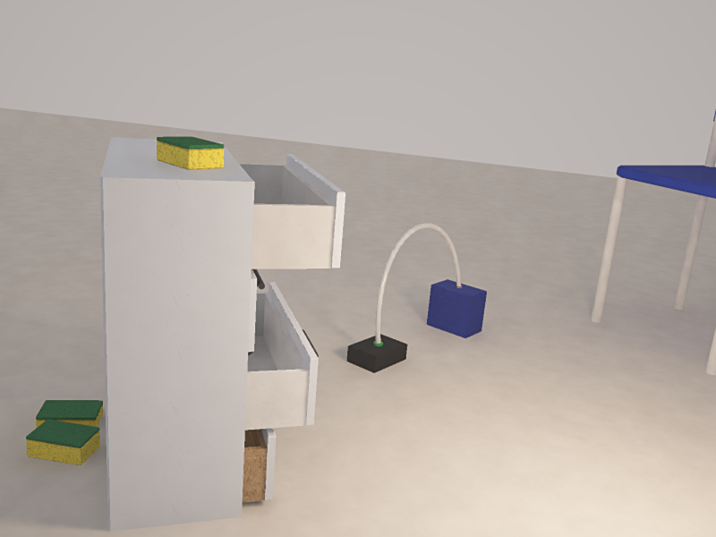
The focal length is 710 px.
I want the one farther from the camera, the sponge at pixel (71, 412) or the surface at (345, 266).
surface at (345, 266)
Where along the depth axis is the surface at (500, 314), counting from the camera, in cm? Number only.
209
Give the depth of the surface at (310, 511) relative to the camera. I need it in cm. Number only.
111
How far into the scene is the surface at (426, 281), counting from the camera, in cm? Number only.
235
